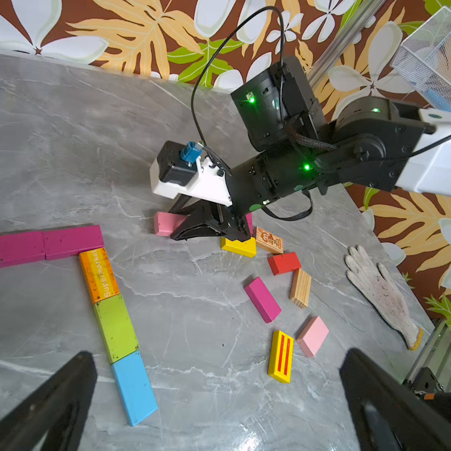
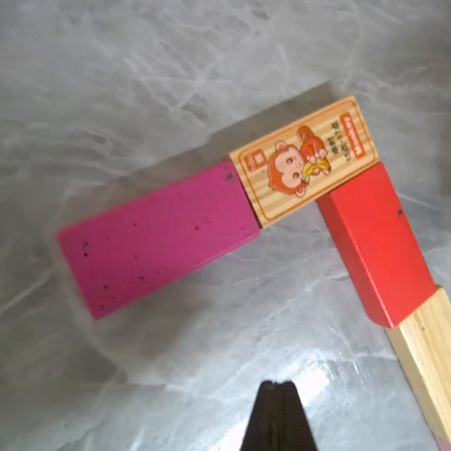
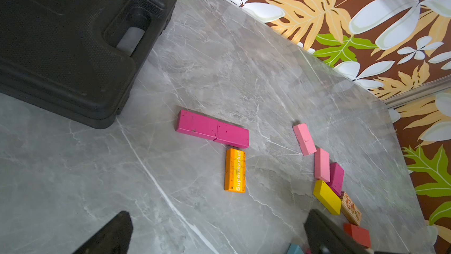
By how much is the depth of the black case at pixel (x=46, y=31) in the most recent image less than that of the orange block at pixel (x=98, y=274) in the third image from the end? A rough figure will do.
13 cm
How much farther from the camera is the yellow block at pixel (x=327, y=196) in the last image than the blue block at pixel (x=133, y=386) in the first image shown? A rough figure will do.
8 cm
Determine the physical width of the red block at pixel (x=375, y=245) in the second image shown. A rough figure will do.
about 3 cm
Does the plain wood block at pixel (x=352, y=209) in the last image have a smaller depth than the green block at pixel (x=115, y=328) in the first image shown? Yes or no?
no
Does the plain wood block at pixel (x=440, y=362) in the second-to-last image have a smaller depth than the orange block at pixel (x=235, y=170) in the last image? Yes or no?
yes
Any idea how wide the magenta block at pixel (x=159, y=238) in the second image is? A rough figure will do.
about 3 cm
